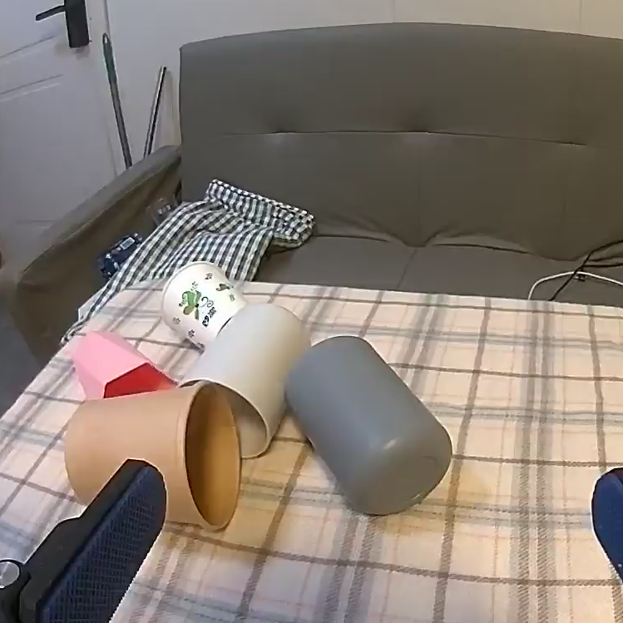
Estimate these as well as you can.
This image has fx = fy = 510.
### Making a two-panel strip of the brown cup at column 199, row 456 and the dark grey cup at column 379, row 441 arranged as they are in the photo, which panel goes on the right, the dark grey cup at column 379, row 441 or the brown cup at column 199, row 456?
The dark grey cup.

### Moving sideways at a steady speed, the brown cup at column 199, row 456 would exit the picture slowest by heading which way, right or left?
Right.

